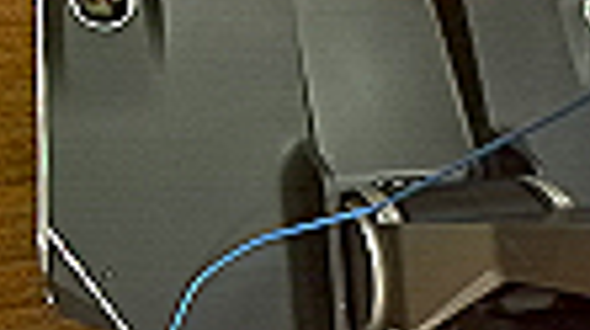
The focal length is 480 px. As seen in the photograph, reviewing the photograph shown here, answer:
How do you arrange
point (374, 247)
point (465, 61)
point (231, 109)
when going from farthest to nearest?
point (465, 61)
point (231, 109)
point (374, 247)

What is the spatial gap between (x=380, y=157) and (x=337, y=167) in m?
0.051

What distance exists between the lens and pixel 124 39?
0.422 m

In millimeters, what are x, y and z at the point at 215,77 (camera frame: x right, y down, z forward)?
(-72, -79, 438)

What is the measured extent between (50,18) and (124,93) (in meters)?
0.089

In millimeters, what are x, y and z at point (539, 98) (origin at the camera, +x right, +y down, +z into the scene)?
(270, -73, 540)

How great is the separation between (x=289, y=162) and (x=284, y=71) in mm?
88

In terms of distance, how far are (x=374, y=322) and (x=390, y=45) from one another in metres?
0.319

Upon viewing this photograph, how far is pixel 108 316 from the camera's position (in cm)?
38.4

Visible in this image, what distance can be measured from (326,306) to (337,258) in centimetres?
6.0

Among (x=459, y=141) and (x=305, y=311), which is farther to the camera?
(x=459, y=141)

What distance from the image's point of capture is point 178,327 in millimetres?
381

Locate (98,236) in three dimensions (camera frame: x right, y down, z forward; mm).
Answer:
(-159, 58, 385)

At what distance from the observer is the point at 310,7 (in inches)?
20.60

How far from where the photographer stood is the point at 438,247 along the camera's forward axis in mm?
308

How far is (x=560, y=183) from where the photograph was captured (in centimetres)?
52.4

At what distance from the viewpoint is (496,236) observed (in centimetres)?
27.2

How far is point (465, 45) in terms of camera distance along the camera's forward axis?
0.538m

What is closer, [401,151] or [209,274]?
[209,274]

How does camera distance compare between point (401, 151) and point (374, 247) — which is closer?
point (374, 247)

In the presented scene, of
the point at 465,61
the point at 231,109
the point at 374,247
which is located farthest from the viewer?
the point at 465,61

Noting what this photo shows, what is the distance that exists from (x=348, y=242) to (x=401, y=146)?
0.180 meters

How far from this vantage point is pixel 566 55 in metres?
0.562
